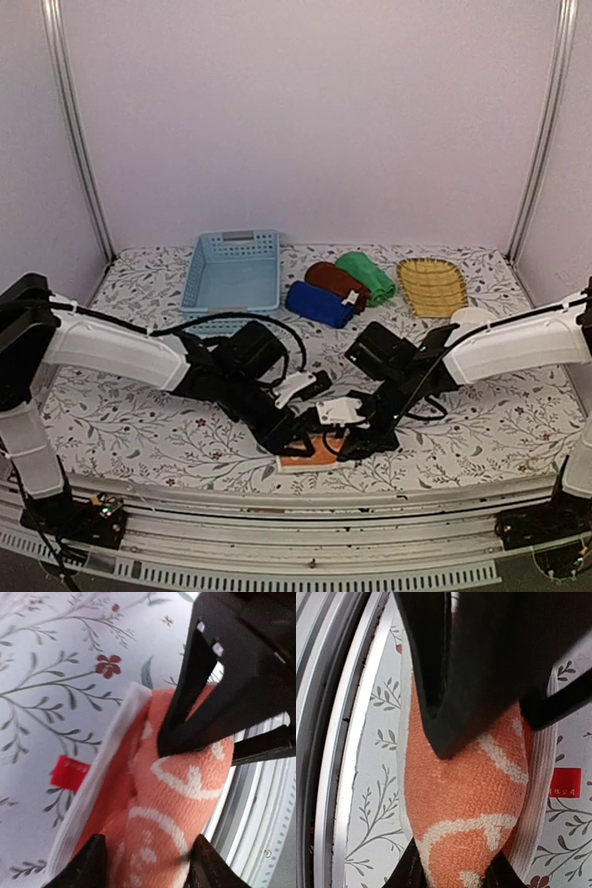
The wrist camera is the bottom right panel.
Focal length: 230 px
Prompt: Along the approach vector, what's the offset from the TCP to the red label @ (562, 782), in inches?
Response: 1.1 inches

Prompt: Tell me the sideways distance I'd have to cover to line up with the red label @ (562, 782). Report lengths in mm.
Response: 63 millimeters right

